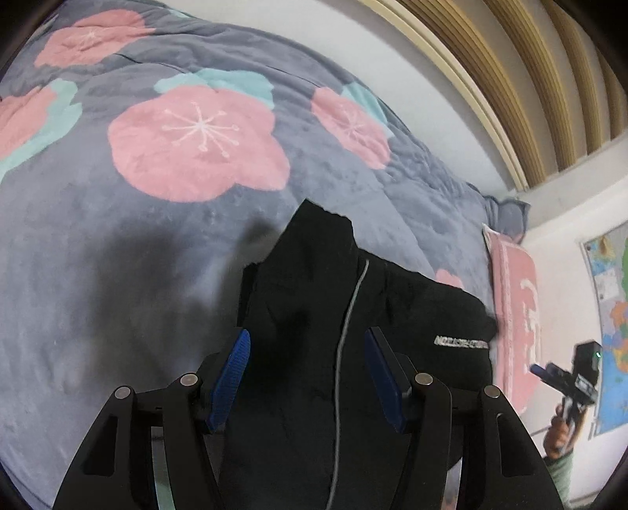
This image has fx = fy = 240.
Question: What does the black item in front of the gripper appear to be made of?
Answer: The black item appears to be made of fabric.

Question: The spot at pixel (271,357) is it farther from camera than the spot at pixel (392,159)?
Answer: Nope.

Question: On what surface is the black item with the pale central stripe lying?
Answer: A floral bed covering

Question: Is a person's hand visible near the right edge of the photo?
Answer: Yes, a hand is visible near the right edge, holding a black device.

